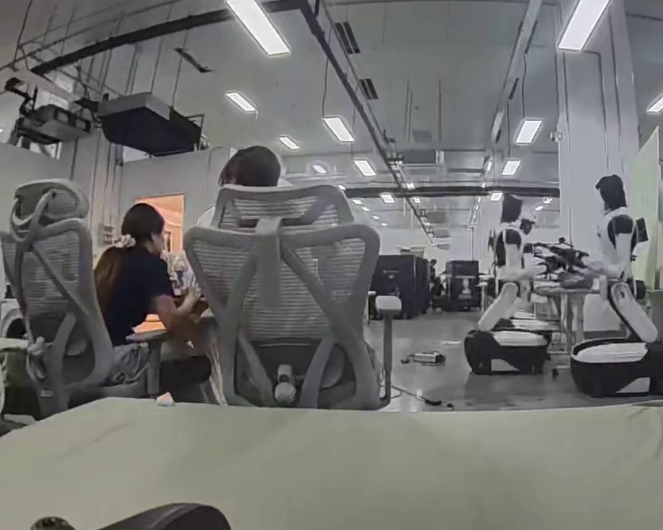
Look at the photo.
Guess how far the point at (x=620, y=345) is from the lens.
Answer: 2455mm
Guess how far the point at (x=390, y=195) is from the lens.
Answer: 7679mm
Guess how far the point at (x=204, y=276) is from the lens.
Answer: 1197mm
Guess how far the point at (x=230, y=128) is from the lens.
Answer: 7756mm
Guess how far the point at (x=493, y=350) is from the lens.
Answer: 3419mm
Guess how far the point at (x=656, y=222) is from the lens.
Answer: 2897mm
